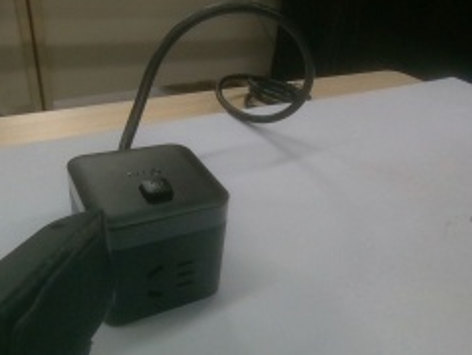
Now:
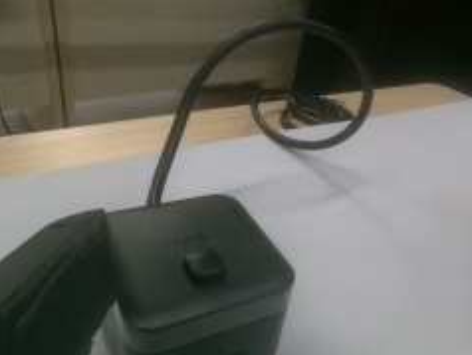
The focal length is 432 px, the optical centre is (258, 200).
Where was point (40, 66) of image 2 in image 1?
[18, 66]
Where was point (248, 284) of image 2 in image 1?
[191, 201]
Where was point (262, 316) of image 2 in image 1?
[204, 227]
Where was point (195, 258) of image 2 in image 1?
[148, 183]
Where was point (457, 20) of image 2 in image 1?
[420, 14]
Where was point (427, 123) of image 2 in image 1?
[378, 103]
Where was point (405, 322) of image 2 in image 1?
[337, 253]
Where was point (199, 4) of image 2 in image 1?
[174, 3]
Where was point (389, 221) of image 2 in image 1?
[333, 179]
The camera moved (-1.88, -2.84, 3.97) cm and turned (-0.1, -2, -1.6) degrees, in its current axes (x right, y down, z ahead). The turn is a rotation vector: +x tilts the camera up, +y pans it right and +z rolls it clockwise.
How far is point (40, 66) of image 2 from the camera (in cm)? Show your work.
In image 1: (18, 66)
Lens distortion: small
With the camera's turn undone = (18, 66) rotated by (0.1, 2, 1.6) degrees = (41, 61)
Parallax in y = 61 - 66 = -5 px, too small to triangulate
Depth by eye ≈ 123.0 cm
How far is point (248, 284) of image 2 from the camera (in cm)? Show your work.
In image 1: (191, 201)
Lens distortion: small
With the camera's turn undone = (191, 201) rotated by (0.1, 2, 1.6) degrees = (206, 199)
Parallax in y = 199 - 284 = -85 px
Pixels from centre = 199 - 200 = -1 px
Depth = (focal length × move down - pixels from centre × move ahead) / parallax = (432 × (-2.84) - (-1) × 3.97) / (-85) = (-1226.88 - (-3.97)) / (-85) = -1222.91 / (-85) = 14.4 cm
